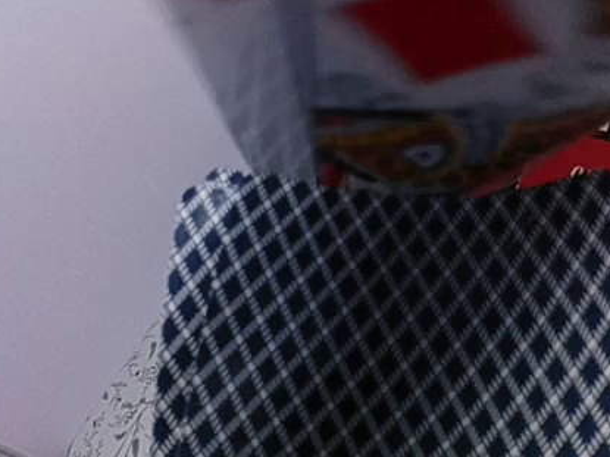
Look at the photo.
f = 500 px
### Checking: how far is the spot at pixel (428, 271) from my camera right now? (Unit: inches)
Roughly 2 inches from the viewpoint.

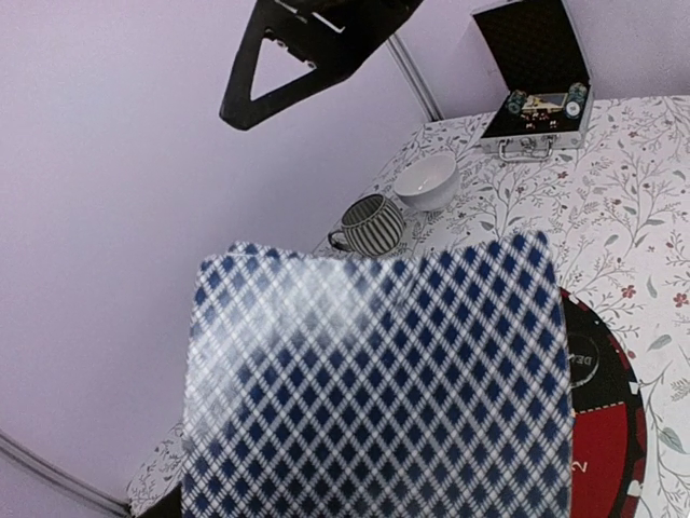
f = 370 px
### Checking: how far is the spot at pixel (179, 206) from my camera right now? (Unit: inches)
Roughly 23 inches from the viewpoint.

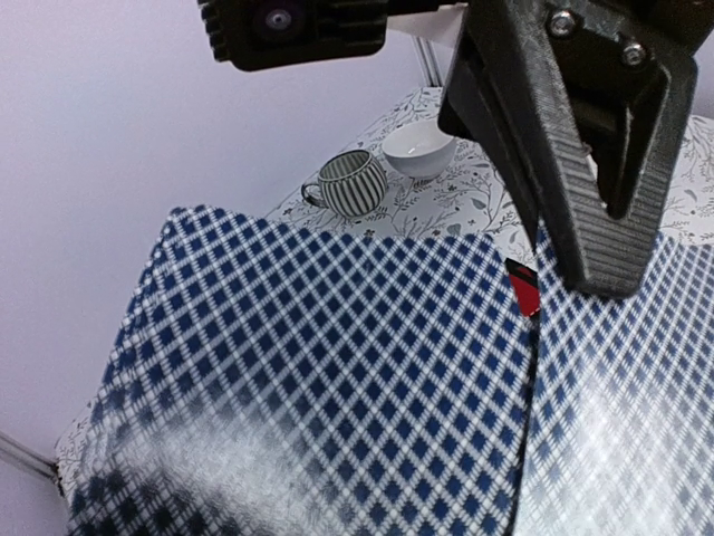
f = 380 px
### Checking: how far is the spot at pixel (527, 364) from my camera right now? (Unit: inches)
Roughly 2 inches from the viewpoint.

